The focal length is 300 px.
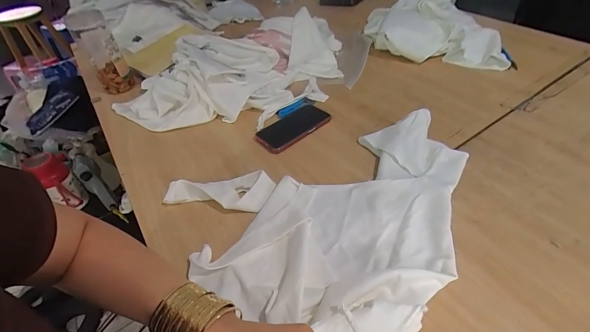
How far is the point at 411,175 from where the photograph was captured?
20.08 inches

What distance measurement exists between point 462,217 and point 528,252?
90 millimetres

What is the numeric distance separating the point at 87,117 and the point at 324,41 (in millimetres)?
896

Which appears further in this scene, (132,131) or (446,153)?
(132,131)

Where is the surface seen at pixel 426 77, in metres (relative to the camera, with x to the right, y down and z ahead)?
(0.329, -0.221, 0.741)

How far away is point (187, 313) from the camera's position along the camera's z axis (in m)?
0.244

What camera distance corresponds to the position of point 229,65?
72.2 centimetres

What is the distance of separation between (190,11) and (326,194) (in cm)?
98.1

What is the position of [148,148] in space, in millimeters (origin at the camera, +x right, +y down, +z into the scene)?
(-319, -38, 645)

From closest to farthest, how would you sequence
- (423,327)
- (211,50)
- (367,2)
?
1. (423,327)
2. (211,50)
3. (367,2)

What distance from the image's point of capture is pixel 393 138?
56.2cm

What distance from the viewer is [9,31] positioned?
2.035m

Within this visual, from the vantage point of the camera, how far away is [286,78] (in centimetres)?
77.1

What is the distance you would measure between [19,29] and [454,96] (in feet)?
9.016

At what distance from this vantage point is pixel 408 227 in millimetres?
440

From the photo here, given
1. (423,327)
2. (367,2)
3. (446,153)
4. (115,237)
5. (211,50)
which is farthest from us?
(367,2)

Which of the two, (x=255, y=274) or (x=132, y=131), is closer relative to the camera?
(x=255, y=274)

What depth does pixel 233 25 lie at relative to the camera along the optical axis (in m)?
1.176

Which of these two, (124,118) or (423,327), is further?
(124,118)

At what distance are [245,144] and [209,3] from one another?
3.606 feet

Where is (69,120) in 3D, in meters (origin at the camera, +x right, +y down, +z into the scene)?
(-0.786, -0.158, 1.033)

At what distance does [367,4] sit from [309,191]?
0.898 meters

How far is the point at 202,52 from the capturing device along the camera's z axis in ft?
2.495
